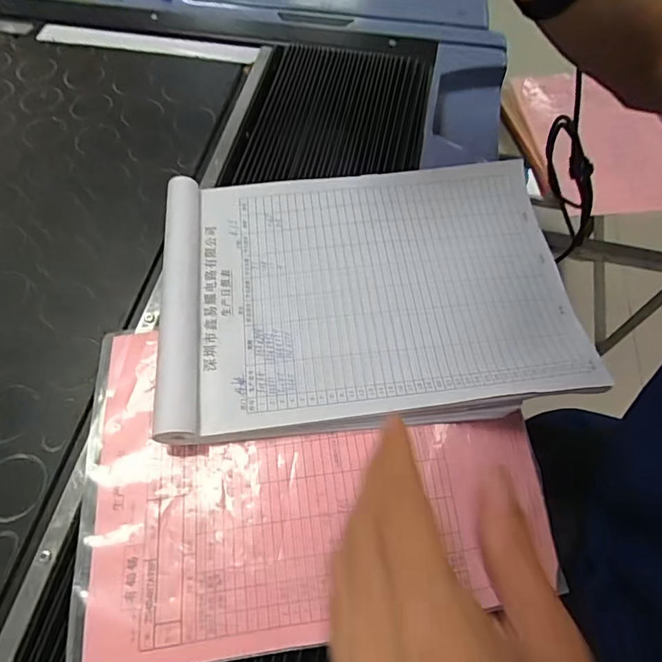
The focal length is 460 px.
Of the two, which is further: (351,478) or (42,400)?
(42,400)

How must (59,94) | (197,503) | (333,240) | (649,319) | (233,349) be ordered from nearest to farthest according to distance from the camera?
(197,503), (233,349), (333,240), (59,94), (649,319)

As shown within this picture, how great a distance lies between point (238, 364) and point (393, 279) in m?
0.134

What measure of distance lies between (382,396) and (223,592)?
15.0 cm

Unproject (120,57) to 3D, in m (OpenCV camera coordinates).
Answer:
(-0.232, -0.302, 0.511)

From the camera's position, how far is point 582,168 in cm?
45.0

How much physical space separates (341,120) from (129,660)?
1.686 ft

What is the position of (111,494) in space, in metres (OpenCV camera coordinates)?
(-0.137, 0.102, 0.290)

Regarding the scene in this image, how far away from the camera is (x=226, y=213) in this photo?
1.270 feet

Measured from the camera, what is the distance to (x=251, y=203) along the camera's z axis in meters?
0.393

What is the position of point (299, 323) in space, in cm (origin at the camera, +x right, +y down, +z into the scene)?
(-2.3, -0.6, 34.0)

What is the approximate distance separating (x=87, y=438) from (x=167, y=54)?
0.436 m

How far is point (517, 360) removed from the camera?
326 mm

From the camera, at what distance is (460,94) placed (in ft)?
1.680

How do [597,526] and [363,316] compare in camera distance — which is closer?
[363,316]

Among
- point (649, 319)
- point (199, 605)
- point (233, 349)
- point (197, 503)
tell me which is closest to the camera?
point (199, 605)

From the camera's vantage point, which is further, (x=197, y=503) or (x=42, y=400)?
(x=42, y=400)

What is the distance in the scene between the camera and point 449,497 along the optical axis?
0.986ft

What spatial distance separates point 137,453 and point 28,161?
12.55 inches

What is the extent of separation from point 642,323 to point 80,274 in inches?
44.02

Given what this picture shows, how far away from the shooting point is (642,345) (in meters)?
1.030

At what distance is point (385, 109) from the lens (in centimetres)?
51.1

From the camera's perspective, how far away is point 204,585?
0.878 ft
